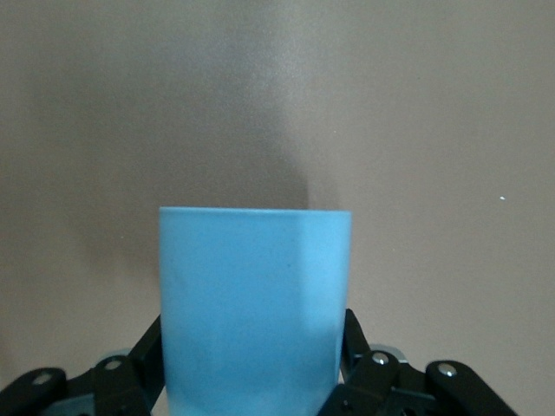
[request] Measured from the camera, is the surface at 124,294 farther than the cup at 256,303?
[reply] Yes.
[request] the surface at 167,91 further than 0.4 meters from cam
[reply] No.
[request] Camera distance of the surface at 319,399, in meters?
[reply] 0.115 meters.
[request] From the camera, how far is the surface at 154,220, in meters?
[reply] The surface at 154,220 sits about 0.180 meters away.
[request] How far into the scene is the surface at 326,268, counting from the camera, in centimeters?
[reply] Close to 11.3 centimeters.
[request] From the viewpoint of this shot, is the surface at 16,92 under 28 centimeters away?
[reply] Yes.
